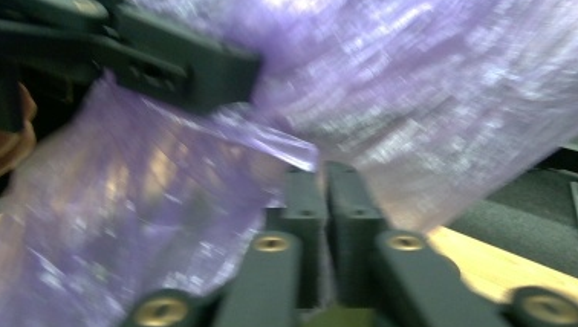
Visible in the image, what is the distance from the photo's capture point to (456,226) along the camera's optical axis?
147.4cm

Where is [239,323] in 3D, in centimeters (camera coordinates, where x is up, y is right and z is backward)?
(-2.3, -0.7, -4.7)

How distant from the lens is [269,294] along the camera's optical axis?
5.4 centimetres

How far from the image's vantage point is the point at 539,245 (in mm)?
1399

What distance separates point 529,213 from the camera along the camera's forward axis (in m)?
1.575

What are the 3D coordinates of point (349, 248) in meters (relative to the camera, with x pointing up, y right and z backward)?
(-0.019, 0.013, -0.073)

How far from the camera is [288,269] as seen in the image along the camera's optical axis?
0.060m

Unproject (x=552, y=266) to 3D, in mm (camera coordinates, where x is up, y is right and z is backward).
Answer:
(-407, 1040, -1299)

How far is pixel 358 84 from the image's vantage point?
0.100m

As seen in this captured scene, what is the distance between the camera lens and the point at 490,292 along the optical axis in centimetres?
40.1

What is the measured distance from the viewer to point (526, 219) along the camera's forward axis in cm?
153.8

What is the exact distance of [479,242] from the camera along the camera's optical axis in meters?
0.474
